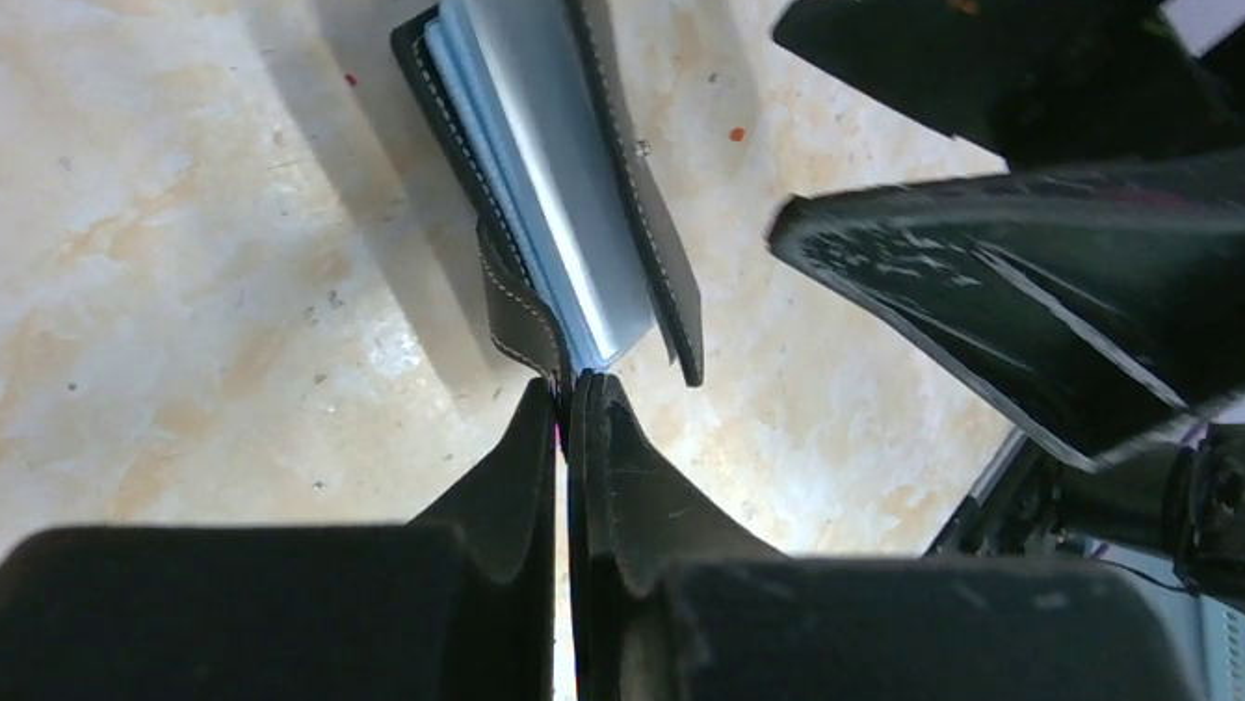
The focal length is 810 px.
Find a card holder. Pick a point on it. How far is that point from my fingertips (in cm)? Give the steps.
Where the fingertips would meet: at (578, 394), depth ≈ 14.9 cm
Card holder: at (469, 127), depth ≈ 17.1 cm
Ahead = object depth - fingertip depth = 17.1 - 14.9 = 2.2 cm
Right of the fingertips ≈ -2.3 cm
Down from the fingertips ≈ -5.4 cm
Distance = √(ahead² + right² + down²) = √(2.2² + (-2.3)² + (-5.4)²) = 6.3 cm
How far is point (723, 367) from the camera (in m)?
0.28
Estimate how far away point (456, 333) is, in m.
0.21
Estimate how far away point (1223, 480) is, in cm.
38.2
